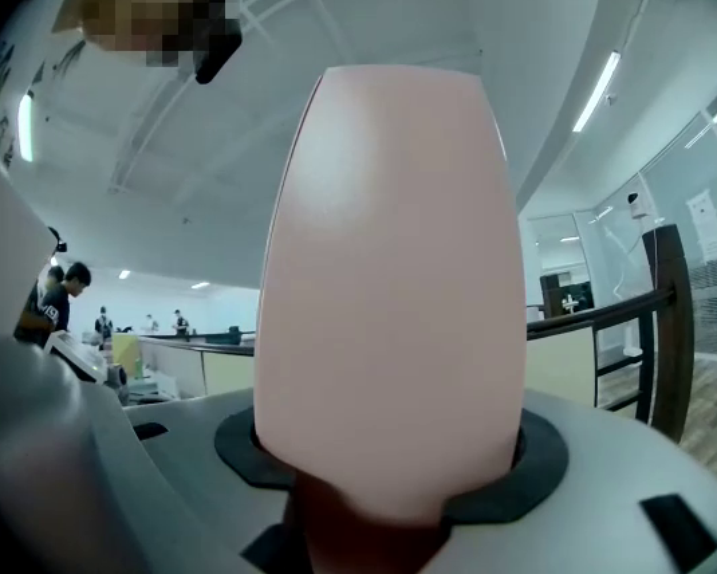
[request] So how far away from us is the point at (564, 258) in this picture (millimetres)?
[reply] 2238
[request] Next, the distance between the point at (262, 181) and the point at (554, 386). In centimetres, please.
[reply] 402.7
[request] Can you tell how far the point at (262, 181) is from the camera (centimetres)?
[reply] 305.0
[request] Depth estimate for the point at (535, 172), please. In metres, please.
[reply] 1.210
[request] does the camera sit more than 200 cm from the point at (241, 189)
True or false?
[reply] true
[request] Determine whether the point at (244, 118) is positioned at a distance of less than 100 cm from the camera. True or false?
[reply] false
